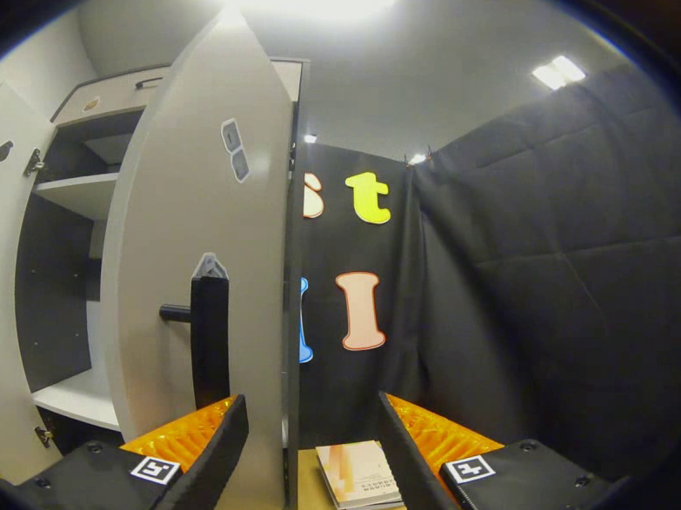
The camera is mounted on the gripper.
Which of point (104, 201) or point (323, 300) is the shorter distance from the camera? Reply in plain English.
In the comparison between point (104, 201) and point (323, 300), the closer to the camera is point (104, 201).
Tell me how far it is between point (150, 452) and point (413, 388). Reply in plain English.
distance from point (150, 452) to point (413, 388) is roughly 1100 millimetres
Using depth, how far is point (381, 195) from point (104, 201)? Reply in plain English.
A straight line from point (381, 195) to point (104, 201) would be 1042 millimetres long.
